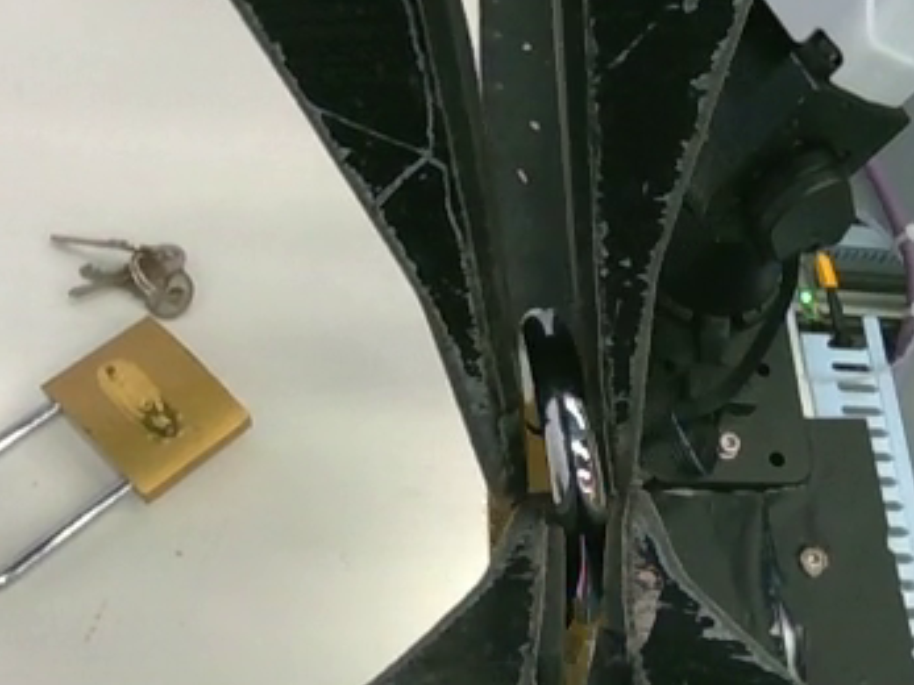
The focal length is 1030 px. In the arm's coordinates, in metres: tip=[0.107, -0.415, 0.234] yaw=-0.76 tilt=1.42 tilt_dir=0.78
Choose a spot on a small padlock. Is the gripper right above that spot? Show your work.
Small padlock: at (140, 396)
Where the gripper would land: (587, 507)
Gap right in the image ~ -0.125 m
Gap up in the image ~ 0.117 m
Image right, in the arm's axes = (cos(yaw), sin(yaw)) = (cos(-0.76), sin(-0.76)) = (0.725, -0.689)
Image up, in the arm's axes = (-sin(yaw), cos(yaw)) = (0.689, 0.725)
Move = gap right * image right + gap up * image up = -0.125 * (0.725, -0.689) + 0.117 * (0.689, 0.725) = (-0.010, 0.171) m
Target = tip + move = (0.107, -0.415) + (-0.010, 0.171) = (0.097, -0.244) m
Length of the move = sqrt((-0.010)**2 + 0.171**2) = 0.171 m
Lined up (within 0.02 m)? 0.171 >= 0.02, so no
